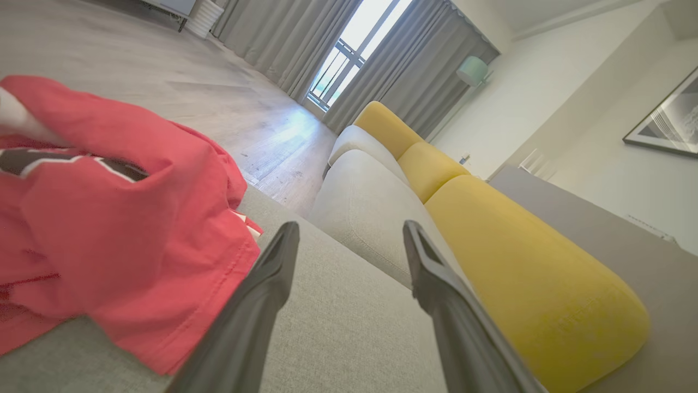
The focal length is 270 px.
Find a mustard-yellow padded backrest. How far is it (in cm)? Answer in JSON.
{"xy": [568, 313], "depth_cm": 68.2}
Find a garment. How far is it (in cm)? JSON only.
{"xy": [129, 250], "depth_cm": 14.3}
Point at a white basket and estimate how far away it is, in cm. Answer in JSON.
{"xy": [199, 23], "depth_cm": 250.9}
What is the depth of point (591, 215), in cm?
111.1
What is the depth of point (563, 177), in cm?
169.6
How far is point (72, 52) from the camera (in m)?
1.00
